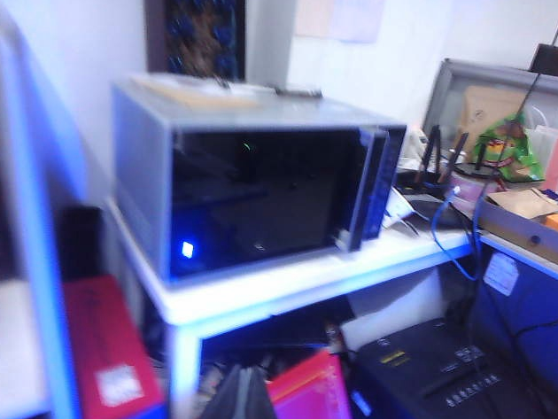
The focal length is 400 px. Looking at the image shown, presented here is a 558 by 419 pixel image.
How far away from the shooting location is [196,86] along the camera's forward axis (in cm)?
76.1

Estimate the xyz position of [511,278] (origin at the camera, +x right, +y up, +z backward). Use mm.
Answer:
(548, -163, -945)

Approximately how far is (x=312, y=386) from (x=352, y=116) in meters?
0.49

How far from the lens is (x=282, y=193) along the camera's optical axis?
693mm

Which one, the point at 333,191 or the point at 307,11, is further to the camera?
the point at 307,11

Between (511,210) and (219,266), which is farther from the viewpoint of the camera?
(511,210)

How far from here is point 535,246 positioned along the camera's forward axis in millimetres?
930

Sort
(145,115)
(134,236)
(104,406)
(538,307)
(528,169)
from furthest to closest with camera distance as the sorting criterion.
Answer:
1. (528,169)
2. (538,307)
3. (134,236)
4. (104,406)
5. (145,115)

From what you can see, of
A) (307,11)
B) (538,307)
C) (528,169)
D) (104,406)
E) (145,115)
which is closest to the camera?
(145,115)

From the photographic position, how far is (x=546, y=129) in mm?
1197

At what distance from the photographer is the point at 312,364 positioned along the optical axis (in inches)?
29.61

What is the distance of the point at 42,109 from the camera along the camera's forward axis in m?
0.96

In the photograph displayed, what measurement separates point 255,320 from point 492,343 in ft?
2.18

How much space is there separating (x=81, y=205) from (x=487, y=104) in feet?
4.21

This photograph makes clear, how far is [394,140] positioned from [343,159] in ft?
0.33

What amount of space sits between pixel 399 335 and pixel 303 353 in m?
0.26

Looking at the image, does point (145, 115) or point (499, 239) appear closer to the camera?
point (145, 115)

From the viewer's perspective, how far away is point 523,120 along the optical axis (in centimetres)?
119.5

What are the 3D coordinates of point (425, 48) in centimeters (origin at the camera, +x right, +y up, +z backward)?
(47.1, 51.8, -129.3)

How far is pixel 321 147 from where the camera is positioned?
699 millimetres

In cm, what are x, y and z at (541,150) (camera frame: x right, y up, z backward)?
(77.5, 17.5, -118.3)

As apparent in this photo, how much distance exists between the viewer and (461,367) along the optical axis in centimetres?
92.5

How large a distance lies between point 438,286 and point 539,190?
0.42 metres
